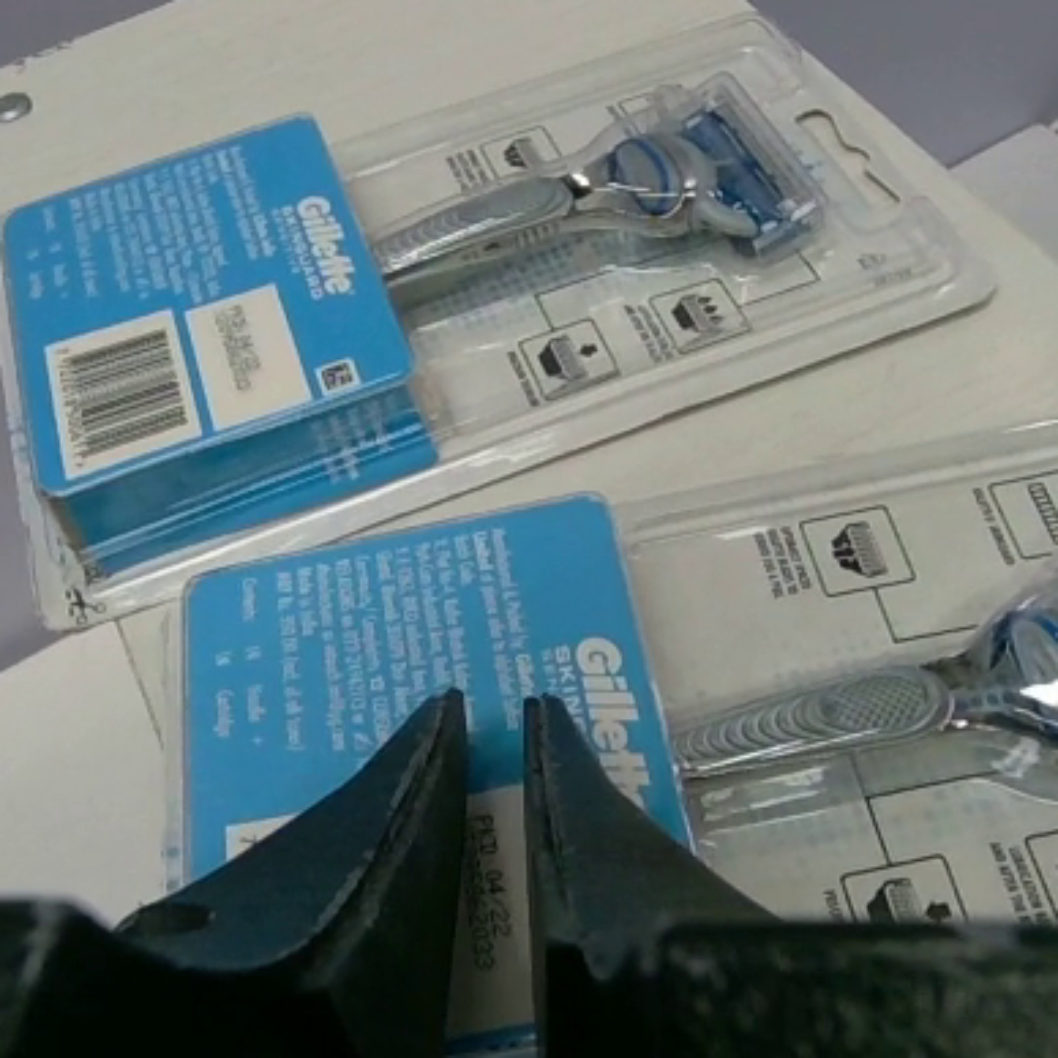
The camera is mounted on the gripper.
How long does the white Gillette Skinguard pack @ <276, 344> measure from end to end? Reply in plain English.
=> The object referred to as the white Gillette Skinguard pack @ <276, 344> is roughly 18.7cm long.
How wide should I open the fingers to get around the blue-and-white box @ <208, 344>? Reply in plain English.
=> The real width of the blue-and-white box @ <208, 344> is roughly 6.9cm.
